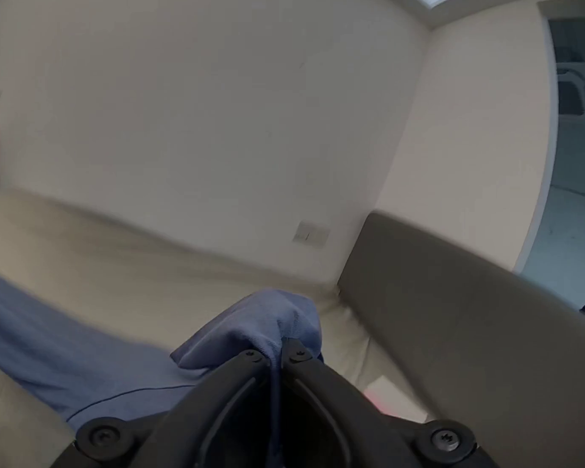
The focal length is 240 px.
Ranking the point at (415, 293) and the point at (377, 119) by distance from the camera, which comes out farther?
Options: the point at (377, 119) | the point at (415, 293)
the point at (377, 119)
What's the depth to the point at (229, 284)?
Options: 90.6 centimeters | 159.6 centimeters
90.6 centimeters
What is the depth value of the point at (227, 242)?
Options: 64.7 centimeters | 201.3 centimeters | 114.1 centimeters
114.1 centimeters
Distance from camera to the point at (123, 116): does it exceed 200 centimeters?
Options: No | Yes
No
Report the depth value at the point at (224, 168).
Options: 58.9 centimeters | 103.5 centimeters | 19.0 centimeters | 33.5 centimeters
103.5 centimeters
Tell me if the point at (367, 268) is nearer to the camera than 200 centimeters.
Options: No | Yes
Yes
